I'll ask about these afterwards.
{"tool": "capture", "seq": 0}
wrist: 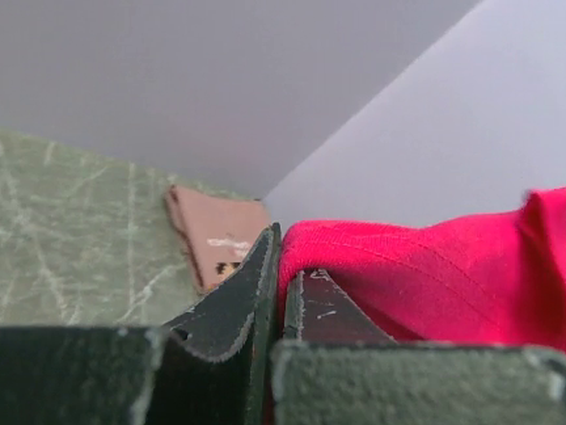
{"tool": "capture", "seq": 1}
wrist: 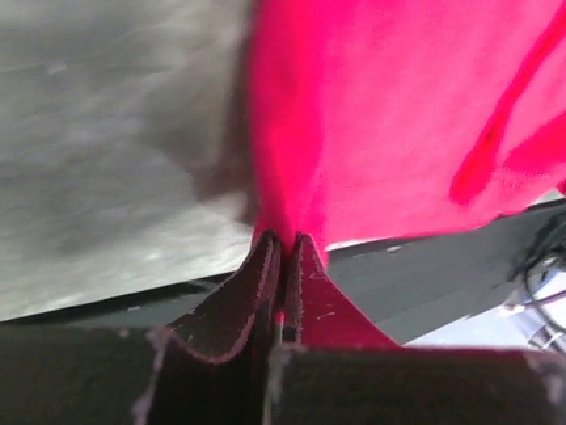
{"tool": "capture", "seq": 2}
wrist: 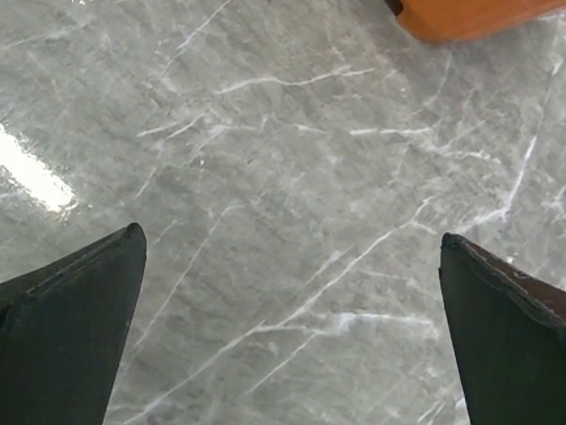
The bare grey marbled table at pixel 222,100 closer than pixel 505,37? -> Yes
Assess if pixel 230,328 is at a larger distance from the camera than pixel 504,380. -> Yes
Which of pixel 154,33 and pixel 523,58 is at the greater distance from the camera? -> pixel 523,58
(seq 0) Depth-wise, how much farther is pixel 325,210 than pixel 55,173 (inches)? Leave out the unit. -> 12.0
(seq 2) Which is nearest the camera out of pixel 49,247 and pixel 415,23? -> pixel 49,247
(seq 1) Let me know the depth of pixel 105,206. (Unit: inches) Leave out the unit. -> 5.6
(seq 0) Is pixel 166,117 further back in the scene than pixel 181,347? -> Yes
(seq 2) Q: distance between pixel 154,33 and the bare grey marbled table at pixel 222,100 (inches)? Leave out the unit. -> 2.1
